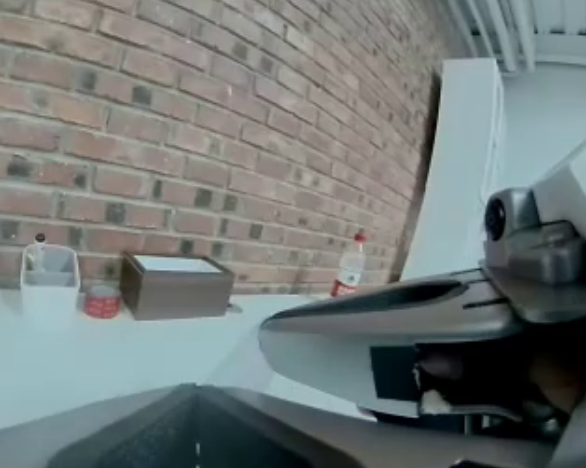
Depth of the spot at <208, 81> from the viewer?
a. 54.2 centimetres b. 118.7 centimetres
a.
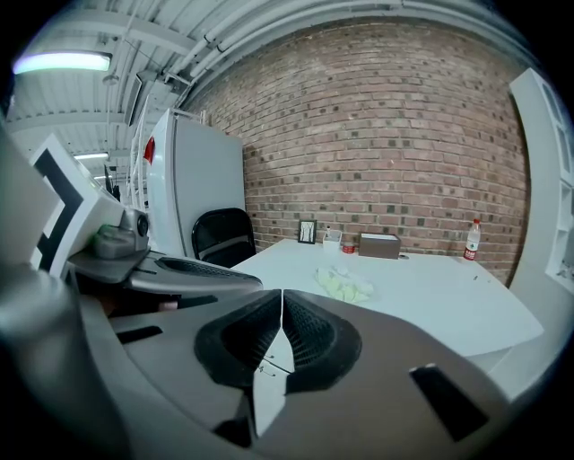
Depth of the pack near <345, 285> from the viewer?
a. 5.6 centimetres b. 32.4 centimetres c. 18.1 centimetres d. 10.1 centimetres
b.
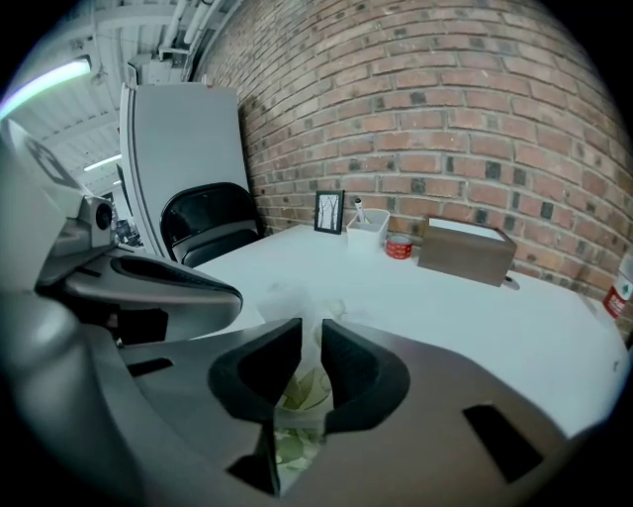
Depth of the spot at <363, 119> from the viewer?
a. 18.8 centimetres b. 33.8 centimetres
b.
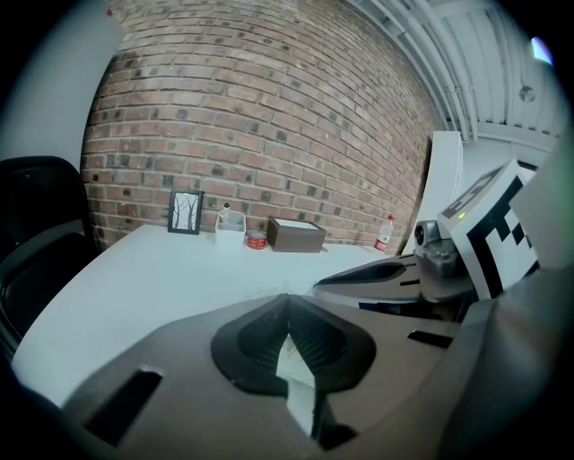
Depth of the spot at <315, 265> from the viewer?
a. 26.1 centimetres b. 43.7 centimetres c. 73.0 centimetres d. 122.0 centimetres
b.
